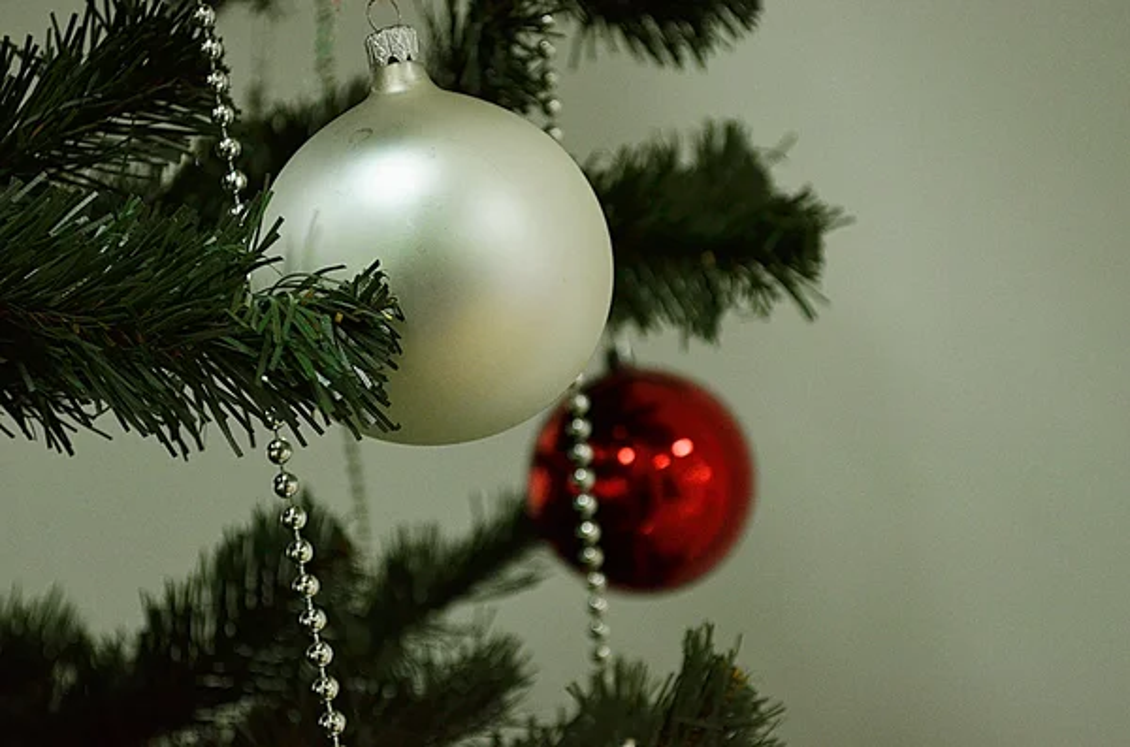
camera-to-pine branch at x=707, y=234 distance	58.7 cm
farther target (the silver beaded garland at x=588, y=522, the white christmas ornament at x=454, y=245)	the silver beaded garland
front-most of the spot at pixel x=232, y=277, the spot at pixel x=554, y=497	the spot at pixel x=232, y=277
distance from camera to the spot at pixel x=451, y=365	43.7 cm
depth at the red christmas ornament at x=648, y=480	63.2 cm
the spot at pixel x=731, y=219 distance from viewpoint	58.9 cm
